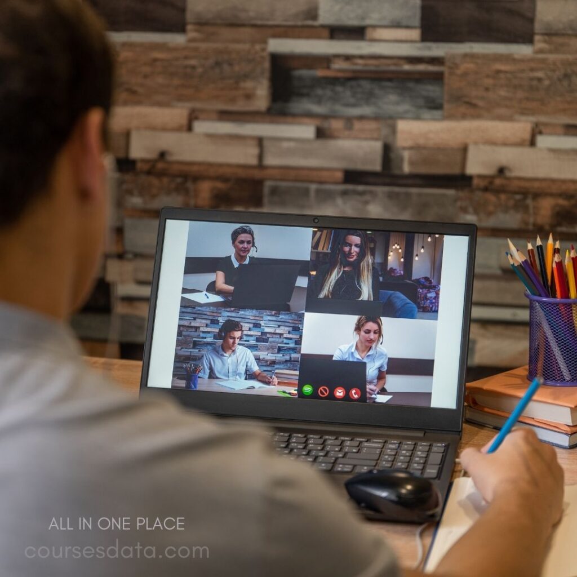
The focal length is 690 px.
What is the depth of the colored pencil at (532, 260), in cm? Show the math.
Opposite edges: (530, 241), (536, 273)
Actual size across the line of sight ~ 5.2 cm
Size in pixels = sqrt((536 - 530)**2 + (273 - 241)**2) = 33 px
Distance = focal length * actual size / size in pixels = 690 * 5.2 / 33 = 108.7 cm
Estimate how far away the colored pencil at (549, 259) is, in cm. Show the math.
Opposite edges: (551, 232), (548, 285)
Actual size across the line of sight ~ 8.4 cm
Size in pixels = sqrt((551 - 548)**2 + (285 - 232)**2) = 53 px
Distance = focal length * actual size / size in pixels = 690 * 8.4 / 53 = 109.4 cm
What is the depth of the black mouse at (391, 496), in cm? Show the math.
Opposite edges: (345, 490), (439, 498)
Actual size across the line of sight ~ 10.2 cm
Size in pixels = sqrt((439 - 345)**2 + (498 - 490)**2) = 94 px
Distance = focal length * actual size / size in pixels = 690 * 10.2 / 94 = 74.9 cm
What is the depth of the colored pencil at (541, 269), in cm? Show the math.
Opposite edges: (538, 235), (546, 296)
Actual size across the line of sight ~ 9.9 cm
Size in pixels = sqrt((546 - 538)**2 + (296 - 235)**2) = 62 px
Distance = focal length * actual size / size in pixels = 690 * 9.9 / 62 = 110.2 cm
